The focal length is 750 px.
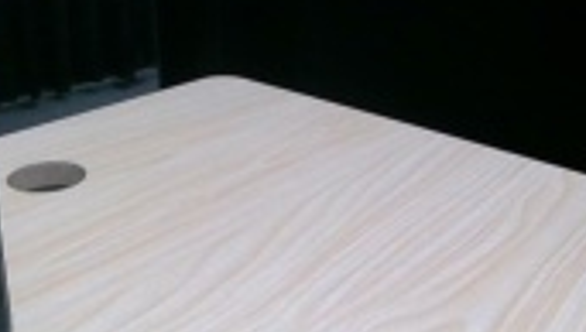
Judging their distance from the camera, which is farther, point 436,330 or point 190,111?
point 190,111

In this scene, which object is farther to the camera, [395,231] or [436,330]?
[395,231]

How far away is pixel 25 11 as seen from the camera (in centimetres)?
245.9

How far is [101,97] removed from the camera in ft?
8.74

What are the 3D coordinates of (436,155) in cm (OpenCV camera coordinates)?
(10.3, -0.8, 53.4)

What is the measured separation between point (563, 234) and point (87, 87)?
2.48 metres

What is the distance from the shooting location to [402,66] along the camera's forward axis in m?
1.56

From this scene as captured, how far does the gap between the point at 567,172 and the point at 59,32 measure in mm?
2324

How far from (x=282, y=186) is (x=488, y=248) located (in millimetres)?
136

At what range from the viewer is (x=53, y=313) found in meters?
0.35

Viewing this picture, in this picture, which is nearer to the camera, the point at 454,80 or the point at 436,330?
the point at 436,330

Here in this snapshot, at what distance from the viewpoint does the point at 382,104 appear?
1.63 meters

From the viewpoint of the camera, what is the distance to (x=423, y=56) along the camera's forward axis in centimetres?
150.9

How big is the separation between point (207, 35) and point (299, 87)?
0.26 metres

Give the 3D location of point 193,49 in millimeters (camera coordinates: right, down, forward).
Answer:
(-234, -275, 1751)

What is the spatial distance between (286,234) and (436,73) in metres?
1.13

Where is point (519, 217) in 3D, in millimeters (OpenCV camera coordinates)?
(137, 31, 449)

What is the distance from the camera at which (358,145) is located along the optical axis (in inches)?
21.58

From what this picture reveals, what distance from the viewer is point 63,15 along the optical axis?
2542 millimetres

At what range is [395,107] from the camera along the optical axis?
5.253 ft

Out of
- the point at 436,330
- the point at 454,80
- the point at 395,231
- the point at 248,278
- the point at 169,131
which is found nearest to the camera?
the point at 436,330

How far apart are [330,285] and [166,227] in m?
0.11

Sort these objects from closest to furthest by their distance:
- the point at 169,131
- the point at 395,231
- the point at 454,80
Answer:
the point at 395,231
the point at 169,131
the point at 454,80
